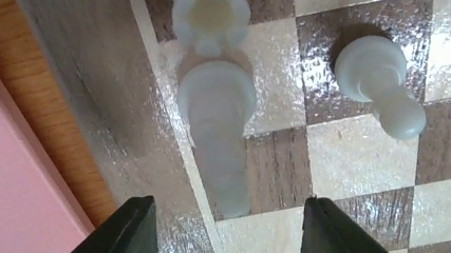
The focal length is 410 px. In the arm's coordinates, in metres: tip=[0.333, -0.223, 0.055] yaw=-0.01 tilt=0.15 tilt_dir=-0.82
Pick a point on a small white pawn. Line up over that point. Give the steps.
Small white pawn: at (372, 63)
Going straight down, the gripper lands at: (224, 168)
Error right in the image: about 0.032 m
Error up in the image: about 0.034 m
Image right, in the arm's axes = (cos(yaw), sin(yaw)) = (cos(-0.01), sin(-0.01)) = (1.000, -0.010)
Image up, in the arm's axes = (-sin(yaw), cos(yaw)) = (0.010, 1.000)
Move = error right * image right + error up * image up = 0.032 * (1.000, -0.010) + 0.034 * (0.010, 1.000) = (0.032, 0.034) m
New position = tip + move = (0.333, -0.223) + (0.032, 0.034) = (0.365, -0.189) m
Length of the move = sqrt(0.032^2 + 0.034^2) = 0.047 m
Lined up already (within 0.02 m)? 0.047 >= 0.02, so no
